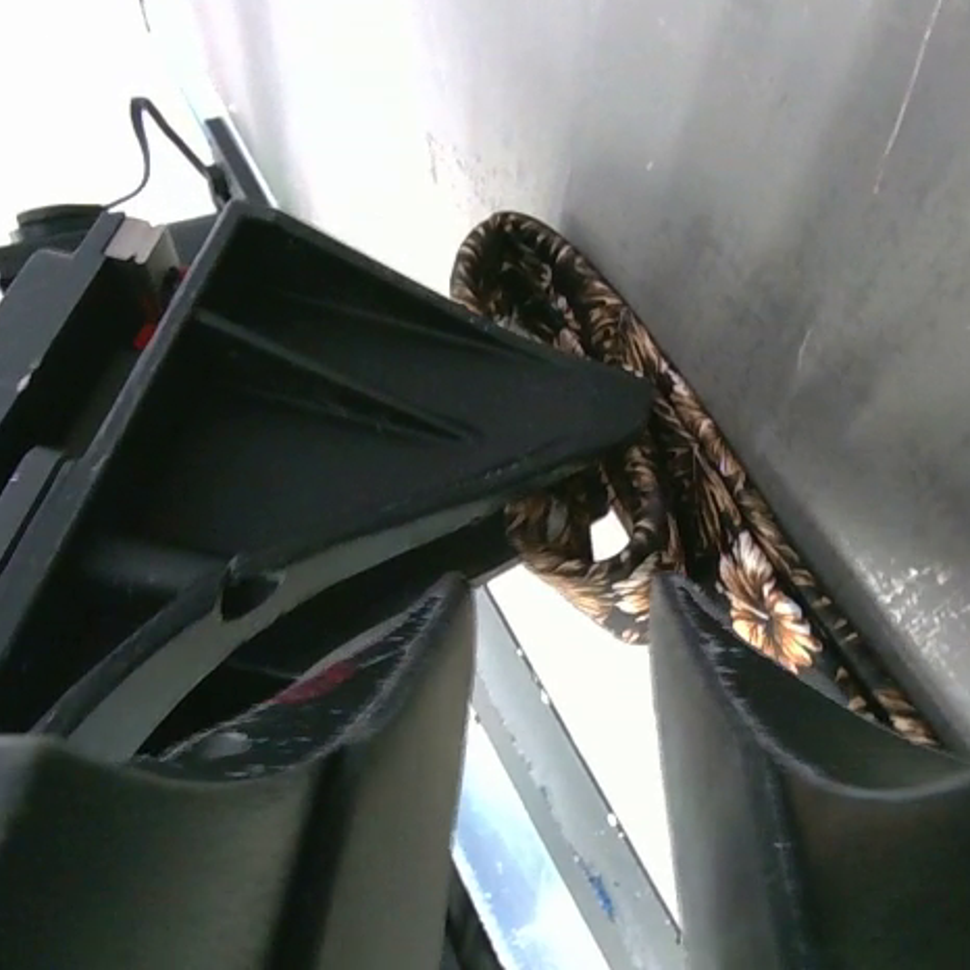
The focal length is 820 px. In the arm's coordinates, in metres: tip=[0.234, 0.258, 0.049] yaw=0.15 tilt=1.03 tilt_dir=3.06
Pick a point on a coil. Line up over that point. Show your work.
Coil: pixel (721, 533)
Going straight down, the gripper lands at: (631, 557)
Offset right in the image ≈ 0.007 m
Offset up in the image ≈ 0.004 m
Image right, in the arm's axes = (cos(yaw), sin(yaw)) = (cos(0.15), sin(0.15)) = (0.989, 0.149)
Image up, in the arm's axes = (-sin(yaw), cos(yaw)) = (-0.149, 0.989)
Move = offset right × image right + offset up × image up = 0.007 × (0.989, 0.149) + 0.004 × (-0.149, 0.989) = (0.006, 0.005) m
Goal = tip + move = (0.234, 0.258) + (0.006, 0.005) = (0.240, 0.263) m
Distance to move = √(0.006² + 0.005²) = 0.008 m
Lined up already (within 0.02 m)? 0.008 < 0.02, so yes
